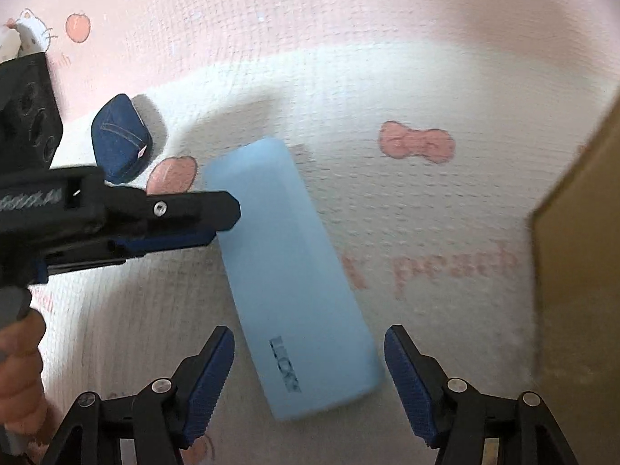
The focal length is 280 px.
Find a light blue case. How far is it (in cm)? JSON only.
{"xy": [311, 347], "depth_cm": 13.2}
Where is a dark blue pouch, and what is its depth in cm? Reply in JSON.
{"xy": [120, 137], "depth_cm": 22.0}
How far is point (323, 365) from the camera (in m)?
0.128
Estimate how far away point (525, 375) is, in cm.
11.7
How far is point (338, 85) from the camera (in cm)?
21.2
